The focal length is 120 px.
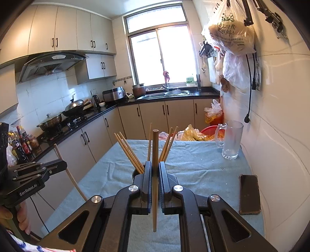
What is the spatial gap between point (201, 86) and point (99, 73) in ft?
5.403

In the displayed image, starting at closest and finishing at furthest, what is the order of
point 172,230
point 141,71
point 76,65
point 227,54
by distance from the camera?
point 172,230 < point 227,54 < point 76,65 < point 141,71

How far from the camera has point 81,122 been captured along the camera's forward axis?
1.147 meters

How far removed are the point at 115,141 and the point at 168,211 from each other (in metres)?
1.703

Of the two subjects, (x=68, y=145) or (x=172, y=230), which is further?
(x=68, y=145)

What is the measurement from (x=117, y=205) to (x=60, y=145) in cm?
113.0

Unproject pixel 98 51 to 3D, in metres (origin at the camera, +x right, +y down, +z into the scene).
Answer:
(-0.840, -1.270, 1.362)

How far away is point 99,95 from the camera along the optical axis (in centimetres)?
200.1

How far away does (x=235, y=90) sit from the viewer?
700 millimetres

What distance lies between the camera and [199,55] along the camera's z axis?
149.3 cm

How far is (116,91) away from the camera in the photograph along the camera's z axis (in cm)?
163.5

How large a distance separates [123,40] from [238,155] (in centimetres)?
238.9

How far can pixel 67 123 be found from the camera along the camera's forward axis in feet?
3.643

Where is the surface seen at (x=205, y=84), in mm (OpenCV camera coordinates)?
(835, -784, 1641)

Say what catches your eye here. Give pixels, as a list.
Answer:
- cup (135, 173)

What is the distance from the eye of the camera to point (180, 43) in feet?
5.069

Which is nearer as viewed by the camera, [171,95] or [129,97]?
[171,95]

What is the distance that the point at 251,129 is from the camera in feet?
1.655
